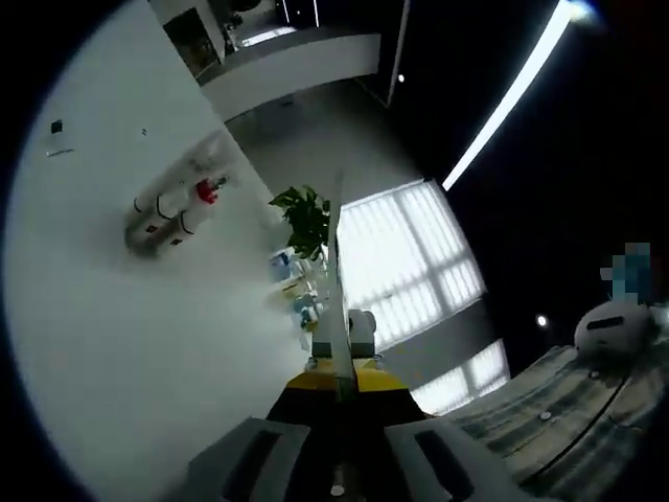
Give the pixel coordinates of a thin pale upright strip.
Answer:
(336, 314)

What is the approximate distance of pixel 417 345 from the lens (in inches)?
93.25

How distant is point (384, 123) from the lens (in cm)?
270.9

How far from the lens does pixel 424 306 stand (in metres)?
2.432

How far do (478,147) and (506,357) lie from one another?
112.35 inches

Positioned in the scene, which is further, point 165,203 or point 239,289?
point 239,289

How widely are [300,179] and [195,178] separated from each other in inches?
100.47

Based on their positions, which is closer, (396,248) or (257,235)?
(257,235)

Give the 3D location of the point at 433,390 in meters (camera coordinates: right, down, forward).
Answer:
(1.119, 1.579, 2.297)

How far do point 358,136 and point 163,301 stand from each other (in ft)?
10.010

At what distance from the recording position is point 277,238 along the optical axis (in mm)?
1032

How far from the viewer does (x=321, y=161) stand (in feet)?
8.475

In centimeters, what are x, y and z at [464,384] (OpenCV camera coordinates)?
(160.9, 159.4, 232.3)

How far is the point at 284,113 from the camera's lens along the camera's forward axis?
8.704ft

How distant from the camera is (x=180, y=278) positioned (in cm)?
29.2

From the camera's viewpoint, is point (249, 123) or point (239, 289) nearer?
point (239, 289)

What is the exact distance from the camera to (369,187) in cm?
257.2

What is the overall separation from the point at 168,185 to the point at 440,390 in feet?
10.058
